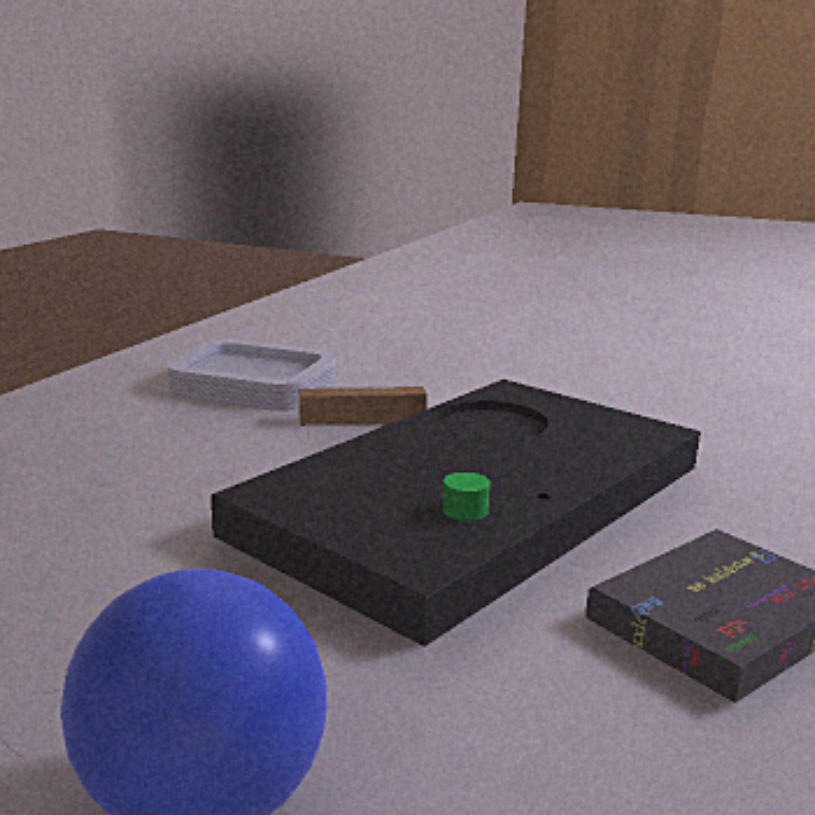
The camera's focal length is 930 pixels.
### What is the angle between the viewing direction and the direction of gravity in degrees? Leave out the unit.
70

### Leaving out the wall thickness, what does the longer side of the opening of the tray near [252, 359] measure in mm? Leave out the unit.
75

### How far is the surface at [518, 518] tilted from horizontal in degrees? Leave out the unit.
0

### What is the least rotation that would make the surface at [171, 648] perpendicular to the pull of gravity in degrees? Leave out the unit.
33

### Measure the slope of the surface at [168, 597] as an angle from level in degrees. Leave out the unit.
9

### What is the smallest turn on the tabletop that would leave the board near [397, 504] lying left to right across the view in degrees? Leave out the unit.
50

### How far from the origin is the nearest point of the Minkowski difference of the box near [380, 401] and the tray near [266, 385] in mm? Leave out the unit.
14

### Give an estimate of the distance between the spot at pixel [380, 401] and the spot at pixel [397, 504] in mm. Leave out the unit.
139

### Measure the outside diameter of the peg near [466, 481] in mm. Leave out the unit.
18

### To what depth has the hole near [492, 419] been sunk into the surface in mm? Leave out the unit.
5

